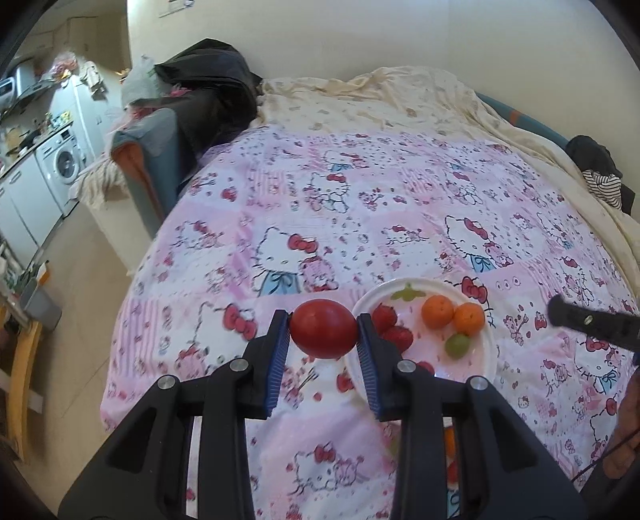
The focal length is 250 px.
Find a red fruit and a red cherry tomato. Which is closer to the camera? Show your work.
Red fruit: at (401, 336), depth ≈ 25.6 cm
Red cherry tomato: at (323, 327), depth ≈ 10.5 cm
Compare the depths: 10.5 < 25.6
Closer to the camera: red cherry tomato
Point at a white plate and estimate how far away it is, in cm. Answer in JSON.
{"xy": [481, 360], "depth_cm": 24.4}
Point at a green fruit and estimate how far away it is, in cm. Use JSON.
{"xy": [456, 345], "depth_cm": 25.2}
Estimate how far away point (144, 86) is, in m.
0.595
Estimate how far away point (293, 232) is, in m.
0.384
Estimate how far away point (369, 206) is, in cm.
44.9
